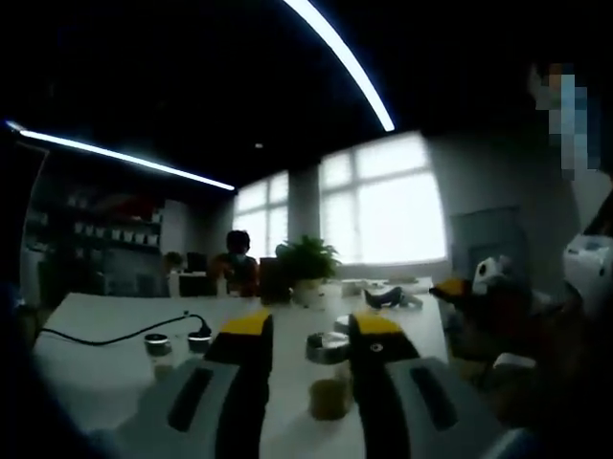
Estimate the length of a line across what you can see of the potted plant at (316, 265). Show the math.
Real span: about 29.7 cm
Endpoints: (288, 277), (336, 258)
Span in the image = sqrt((336 - 288)^2 + (277 - 258)^2) = 52 px
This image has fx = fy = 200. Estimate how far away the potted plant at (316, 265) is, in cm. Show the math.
Distance from the camera = focal length * real span / span in the image = 200 * 29.7 / 52 = 114.2 cm
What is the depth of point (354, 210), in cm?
288.2
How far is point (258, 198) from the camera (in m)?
4.278
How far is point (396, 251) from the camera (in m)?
2.442
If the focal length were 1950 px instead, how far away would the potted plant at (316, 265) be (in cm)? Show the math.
Distance from the camera = focal length * real span / span in the image = 1950 * 29.7 / 52 = 1113.8 cm
